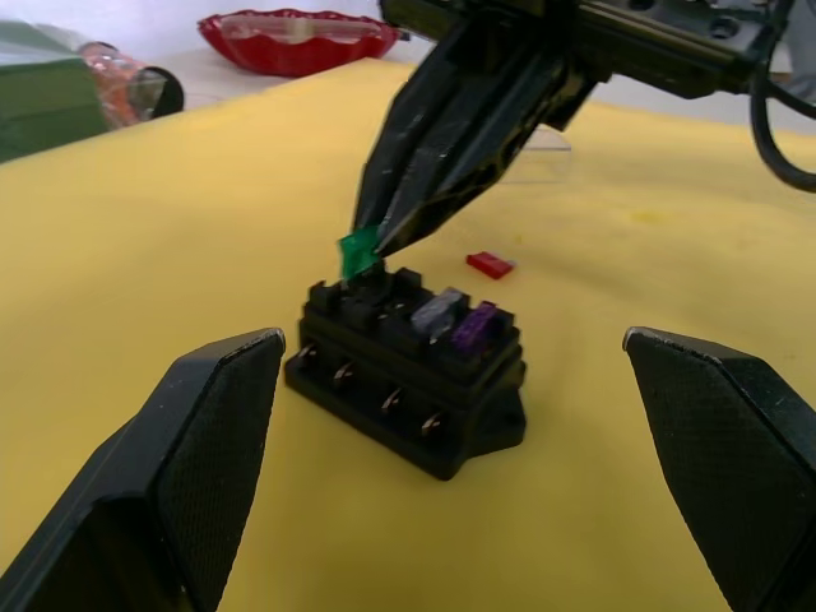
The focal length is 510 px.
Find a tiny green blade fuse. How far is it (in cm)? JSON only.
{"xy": [358, 245], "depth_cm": 14.1}
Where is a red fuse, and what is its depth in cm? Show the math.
Position in the image: (486, 262)
Edge pixels: (467, 256), (508, 272)
Size in the image = sqrt((508 - 467)^2 + (272 - 256)^2) = 44 px
Physical size: about 2.0 cm
Distance from the camera = focal length * physical size / size in the image = 510 * 2.0 / 44 = 23.2 cm
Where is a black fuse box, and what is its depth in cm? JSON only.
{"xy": [443, 407], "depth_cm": 14.1}
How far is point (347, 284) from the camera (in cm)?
15.9
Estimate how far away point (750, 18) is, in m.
0.12
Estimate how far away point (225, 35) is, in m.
0.57
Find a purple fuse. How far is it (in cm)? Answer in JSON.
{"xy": [468, 338], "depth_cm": 14.0}
